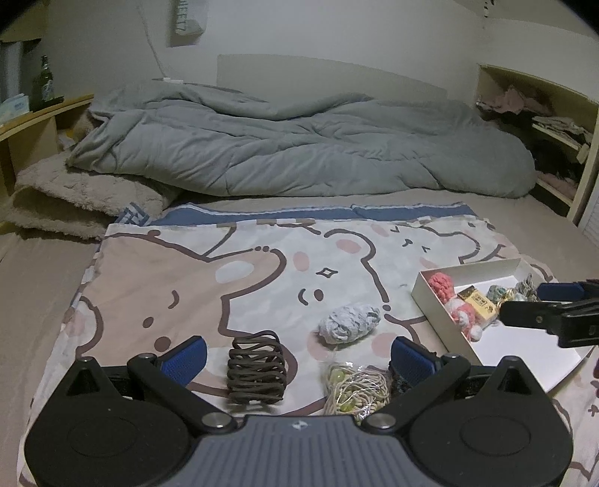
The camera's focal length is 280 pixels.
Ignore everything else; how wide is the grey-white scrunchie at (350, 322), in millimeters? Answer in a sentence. To grasp the grey-white scrunchie at (350, 322), the gripper must open about 47mm.
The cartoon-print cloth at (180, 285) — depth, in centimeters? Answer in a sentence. From where the picture was taken, the cartoon-print cloth at (180, 285) is about 41.9cm away.
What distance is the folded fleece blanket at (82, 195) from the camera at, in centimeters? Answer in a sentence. The distance between the lens and the folded fleece blanket at (82, 195) is 45.8cm.
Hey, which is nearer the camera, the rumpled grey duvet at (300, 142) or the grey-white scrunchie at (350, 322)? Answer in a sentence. Between the rumpled grey duvet at (300, 142) and the grey-white scrunchie at (350, 322), the one that comes first in depth is the grey-white scrunchie.
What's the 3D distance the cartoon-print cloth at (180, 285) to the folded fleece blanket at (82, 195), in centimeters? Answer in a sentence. A straight line from the cartoon-print cloth at (180, 285) to the folded fleece blanket at (82, 195) would be 34.3cm long.
